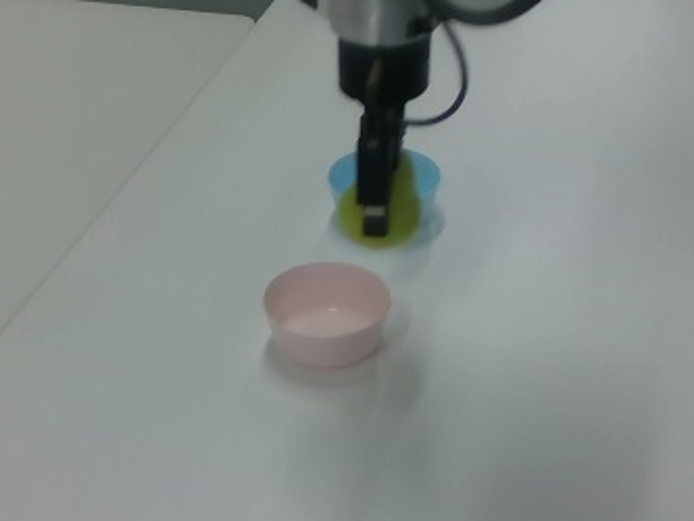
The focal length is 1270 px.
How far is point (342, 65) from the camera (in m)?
1.008
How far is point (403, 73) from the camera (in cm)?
99.0
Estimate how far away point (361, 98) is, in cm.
100.8
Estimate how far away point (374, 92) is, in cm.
100.0
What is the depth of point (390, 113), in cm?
101.4
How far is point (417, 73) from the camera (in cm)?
99.7
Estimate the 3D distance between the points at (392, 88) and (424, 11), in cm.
6.6
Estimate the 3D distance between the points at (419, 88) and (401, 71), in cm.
2.7
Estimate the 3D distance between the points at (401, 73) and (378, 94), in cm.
2.4
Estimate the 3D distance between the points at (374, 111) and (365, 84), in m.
0.024
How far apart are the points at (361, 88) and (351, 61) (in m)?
0.023
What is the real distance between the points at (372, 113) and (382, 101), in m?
0.014
